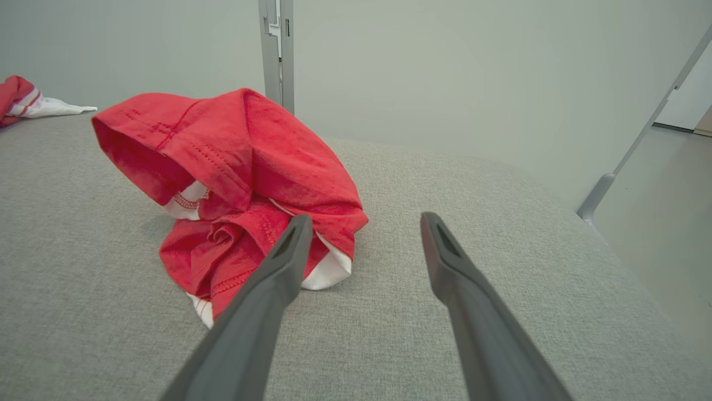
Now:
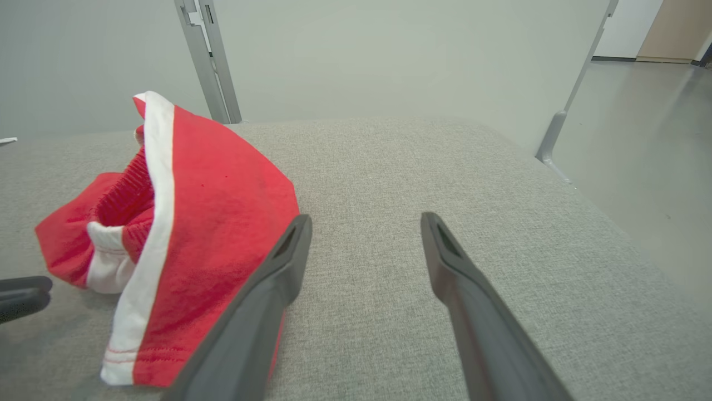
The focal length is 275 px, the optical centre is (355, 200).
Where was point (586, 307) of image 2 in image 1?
[623, 387]
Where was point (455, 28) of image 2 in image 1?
[516, 75]
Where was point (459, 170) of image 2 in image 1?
[507, 220]
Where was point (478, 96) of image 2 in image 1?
[527, 144]
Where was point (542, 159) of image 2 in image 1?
[583, 219]
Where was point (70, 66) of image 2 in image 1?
[154, 52]
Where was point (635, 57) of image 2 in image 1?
[693, 129]
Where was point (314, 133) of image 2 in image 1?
[368, 156]
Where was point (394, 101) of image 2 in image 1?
[442, 135]
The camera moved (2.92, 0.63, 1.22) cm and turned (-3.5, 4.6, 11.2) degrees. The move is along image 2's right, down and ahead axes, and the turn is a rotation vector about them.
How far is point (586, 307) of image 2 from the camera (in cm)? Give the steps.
Same point in image 1: (623, 387)
Lens distortion: too large to triangulate
Estimated depth: about 19.1 cm
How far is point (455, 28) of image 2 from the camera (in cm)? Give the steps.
Same point in image 1: (516, 75)
Lens distortion: small
With the camera's turn undone = (516, 75) rotated by (3.5, -4.6, -11.2) degrees = (464, 33)
Disparity in x = 464 - 455 = 9 px, too small to triangulate
Estimated depth: about 65.7 cm
